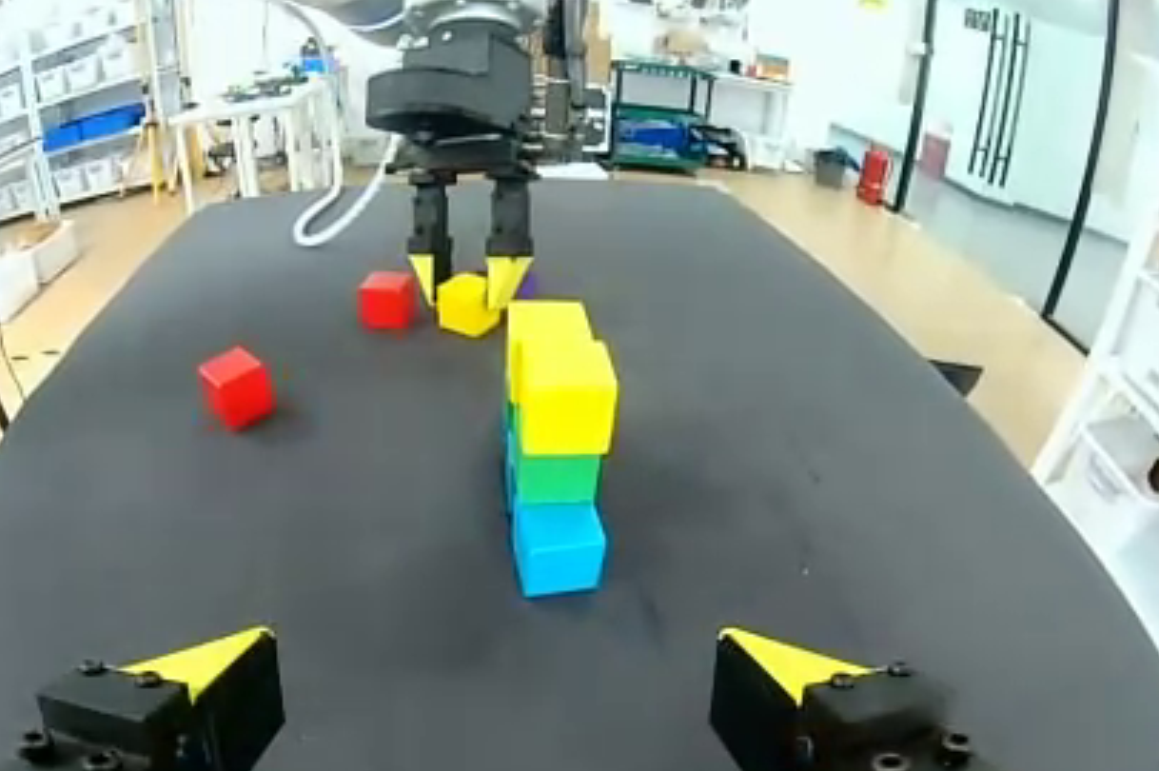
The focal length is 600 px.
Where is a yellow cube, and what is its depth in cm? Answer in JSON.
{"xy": [566, 389], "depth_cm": 19.4}
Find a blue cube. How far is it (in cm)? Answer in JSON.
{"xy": [560, 541], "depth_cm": 21.9}
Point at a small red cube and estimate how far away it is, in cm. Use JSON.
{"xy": [235, 384], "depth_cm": 30.1}
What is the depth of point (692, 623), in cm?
22.3
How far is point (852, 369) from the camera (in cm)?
37.9
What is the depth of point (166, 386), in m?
0.34
